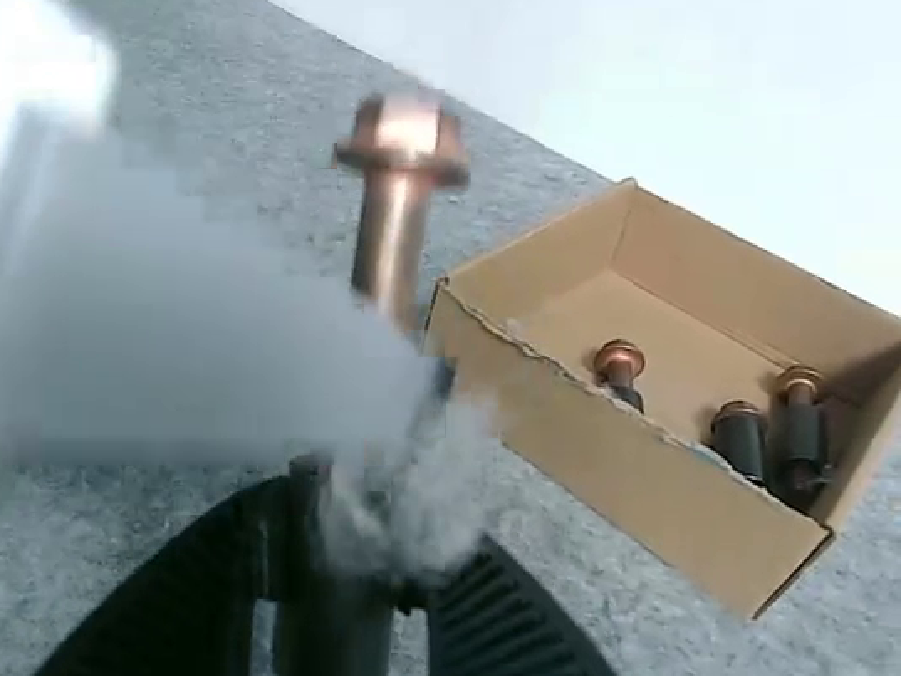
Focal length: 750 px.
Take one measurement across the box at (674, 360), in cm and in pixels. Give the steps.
Actual size ≈ 15.1 cm
Endpoints: (512, 242), (858, 496)
Size in pixels = √((858 − 512)² + (496 − 242)²) = 429 px
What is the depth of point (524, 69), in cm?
51.3
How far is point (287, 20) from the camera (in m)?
0.633
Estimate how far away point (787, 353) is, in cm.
35.1
